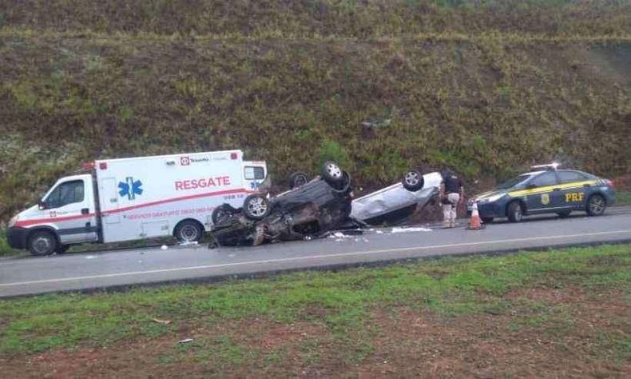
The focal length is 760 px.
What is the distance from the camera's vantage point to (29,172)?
24422 mm

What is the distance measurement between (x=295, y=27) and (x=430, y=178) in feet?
55.2

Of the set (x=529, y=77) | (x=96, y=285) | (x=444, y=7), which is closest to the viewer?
(x=96, y=285)

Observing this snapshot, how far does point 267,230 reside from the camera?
54.6 ft

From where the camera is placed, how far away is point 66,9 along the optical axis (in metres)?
34.2

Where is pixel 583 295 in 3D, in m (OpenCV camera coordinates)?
(3.07, 1.21, 8.74)

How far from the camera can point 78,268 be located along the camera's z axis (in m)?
13.8

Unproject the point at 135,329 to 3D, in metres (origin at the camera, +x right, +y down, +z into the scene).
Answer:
(-1.82, 1.42, 7.70)

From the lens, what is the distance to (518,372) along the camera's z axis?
6.30 metres

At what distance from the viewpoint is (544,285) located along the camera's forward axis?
30.5ft

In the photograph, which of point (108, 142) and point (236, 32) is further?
point (236, 32)

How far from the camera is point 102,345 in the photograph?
7242 mm

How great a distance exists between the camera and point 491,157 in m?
28.2

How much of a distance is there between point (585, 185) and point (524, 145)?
7.78 metres

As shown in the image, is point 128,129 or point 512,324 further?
point 128,129

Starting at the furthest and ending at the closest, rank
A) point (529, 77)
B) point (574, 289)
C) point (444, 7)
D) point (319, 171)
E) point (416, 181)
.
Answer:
point (444, 7) → point (529, 77) → point (319, 171) → point (416, 181) → point (574, 289)

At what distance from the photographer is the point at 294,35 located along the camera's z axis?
33281mm

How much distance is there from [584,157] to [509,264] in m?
20.3

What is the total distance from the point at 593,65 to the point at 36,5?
2529 cm

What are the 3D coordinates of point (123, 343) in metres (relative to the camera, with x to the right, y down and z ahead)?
(-1.84, 1.48, 7.31)

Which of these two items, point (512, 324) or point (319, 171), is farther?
point (319, 171)

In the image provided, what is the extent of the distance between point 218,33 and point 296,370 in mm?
29004

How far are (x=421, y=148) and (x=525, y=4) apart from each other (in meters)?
16.8
